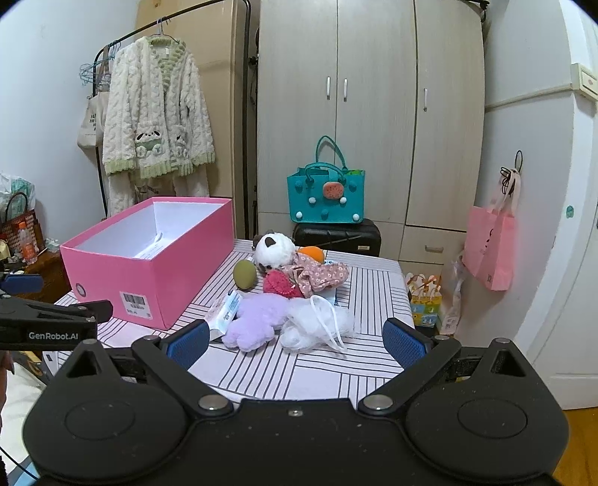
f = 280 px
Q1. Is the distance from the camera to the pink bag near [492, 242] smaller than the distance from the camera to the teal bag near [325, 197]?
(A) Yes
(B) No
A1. A

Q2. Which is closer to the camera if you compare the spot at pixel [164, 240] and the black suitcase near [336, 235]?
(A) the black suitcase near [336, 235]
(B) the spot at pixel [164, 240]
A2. B

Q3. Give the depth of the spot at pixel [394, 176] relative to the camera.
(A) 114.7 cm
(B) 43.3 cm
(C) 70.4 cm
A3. A

